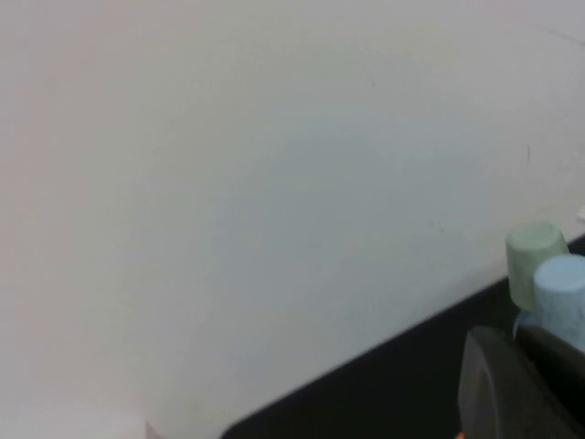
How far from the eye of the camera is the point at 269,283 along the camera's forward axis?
2.340 feet

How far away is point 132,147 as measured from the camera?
0.599m

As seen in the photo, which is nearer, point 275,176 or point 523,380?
point 523,380

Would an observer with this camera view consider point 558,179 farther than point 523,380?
Yes

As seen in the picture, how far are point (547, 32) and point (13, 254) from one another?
681 millimetres

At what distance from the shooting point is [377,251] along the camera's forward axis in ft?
2.449

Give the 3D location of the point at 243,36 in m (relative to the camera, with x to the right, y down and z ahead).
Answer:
(-0.054, -0.199, 0.590)

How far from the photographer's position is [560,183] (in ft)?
2.604

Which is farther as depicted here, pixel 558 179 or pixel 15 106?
pixel 558 179

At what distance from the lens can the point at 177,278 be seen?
671 millimetres

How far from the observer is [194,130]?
61.1cm

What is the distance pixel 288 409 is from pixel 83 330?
296mm

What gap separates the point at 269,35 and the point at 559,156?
1.463ft

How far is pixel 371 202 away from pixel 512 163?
207mm

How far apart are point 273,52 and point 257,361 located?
402 mm

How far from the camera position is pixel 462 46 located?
2.204ft

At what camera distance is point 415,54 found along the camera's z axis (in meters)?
0.658

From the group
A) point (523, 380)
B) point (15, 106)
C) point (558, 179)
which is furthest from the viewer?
point (558, 179)

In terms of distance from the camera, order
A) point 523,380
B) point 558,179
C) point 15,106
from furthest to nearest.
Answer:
point 558,179
point 15,106
point 523,380

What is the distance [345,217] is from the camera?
71.0 centimetres

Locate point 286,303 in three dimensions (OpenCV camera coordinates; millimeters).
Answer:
(-11, 104, 733)

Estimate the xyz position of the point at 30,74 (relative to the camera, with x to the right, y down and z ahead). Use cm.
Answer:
(-25.6, -14.6, 54.4)

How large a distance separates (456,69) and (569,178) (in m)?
0.257
